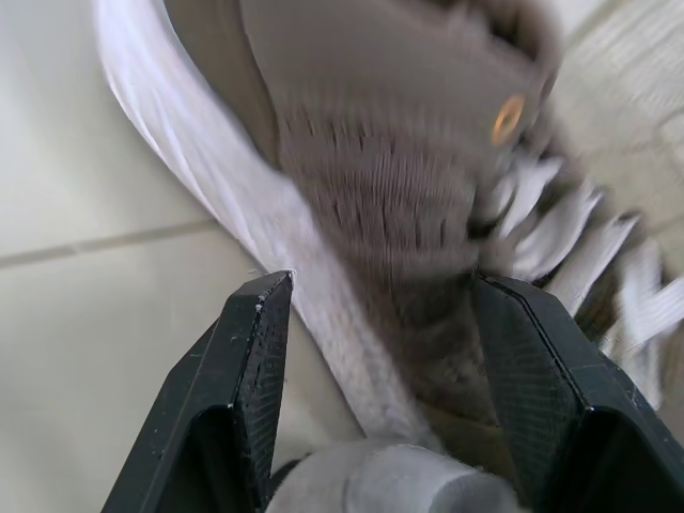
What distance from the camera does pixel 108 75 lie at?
0.417 feet

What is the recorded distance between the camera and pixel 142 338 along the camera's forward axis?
0.382 feet

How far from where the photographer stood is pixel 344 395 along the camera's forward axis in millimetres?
121

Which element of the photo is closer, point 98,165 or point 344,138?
point 344,138

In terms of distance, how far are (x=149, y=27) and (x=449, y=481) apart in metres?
0.141

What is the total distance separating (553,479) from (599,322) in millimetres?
61

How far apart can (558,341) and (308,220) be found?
0.068m

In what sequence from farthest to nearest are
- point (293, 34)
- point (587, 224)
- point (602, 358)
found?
1. point (587, 224)
2. point (293, 34)
3. point (602, 358)

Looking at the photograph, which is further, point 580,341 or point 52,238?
point 52,238

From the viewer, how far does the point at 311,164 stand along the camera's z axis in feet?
0.320

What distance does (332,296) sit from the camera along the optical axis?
0.386 feet

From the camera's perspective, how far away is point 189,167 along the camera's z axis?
0.436 feet

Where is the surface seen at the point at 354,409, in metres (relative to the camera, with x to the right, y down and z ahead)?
(0.003, 0.045, 0.122)

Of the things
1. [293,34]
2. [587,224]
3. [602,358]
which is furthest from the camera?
[587,224]

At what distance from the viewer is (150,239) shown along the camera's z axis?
127 millimetres

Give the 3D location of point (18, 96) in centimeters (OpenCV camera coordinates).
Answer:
(-9.8, -4.8, 12.6)

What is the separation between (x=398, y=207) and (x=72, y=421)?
9.4 cm

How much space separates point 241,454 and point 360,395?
2.54 inches

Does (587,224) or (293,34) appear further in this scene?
(587,224)

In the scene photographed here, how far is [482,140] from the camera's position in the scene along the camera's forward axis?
89 mm

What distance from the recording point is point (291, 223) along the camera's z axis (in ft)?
0.390

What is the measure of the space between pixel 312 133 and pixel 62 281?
8.1 centimetres

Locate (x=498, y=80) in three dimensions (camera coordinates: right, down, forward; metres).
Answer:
(0.032, -0.036, 0.086)
